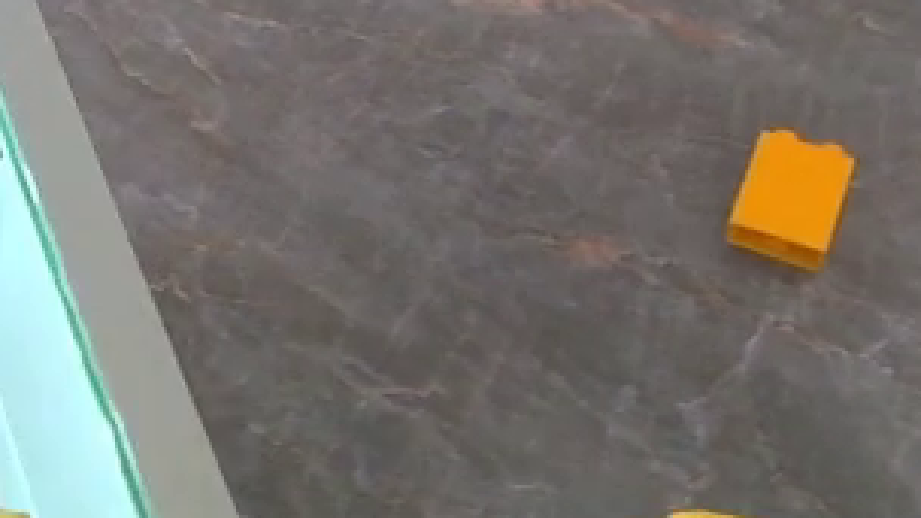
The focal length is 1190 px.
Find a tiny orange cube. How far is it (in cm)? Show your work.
Location: (789, 207)
Edge pixels: (772, 255), (810, 143)
Span in the image = sqrt((810 - 772)**2 + (255 - 143)**2) = 118 px
Actual span ~ 4.2 cm
Distance = focal length * actual span / span in the image = 1190 * 4.2 / 118 = 42.4 cm
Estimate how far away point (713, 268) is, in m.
0.404
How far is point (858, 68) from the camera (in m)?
0.434
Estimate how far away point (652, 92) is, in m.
0.443
